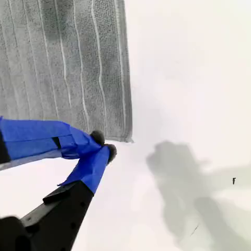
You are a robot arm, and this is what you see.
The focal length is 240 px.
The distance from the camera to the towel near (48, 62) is 0.23 meters.
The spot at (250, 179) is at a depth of 0.16 meters.
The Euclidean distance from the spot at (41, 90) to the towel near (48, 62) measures 0.03 meters.
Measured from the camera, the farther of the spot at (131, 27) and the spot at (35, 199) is the spot at (35, 199).
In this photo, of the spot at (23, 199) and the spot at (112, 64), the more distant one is the spot at (23, 199).
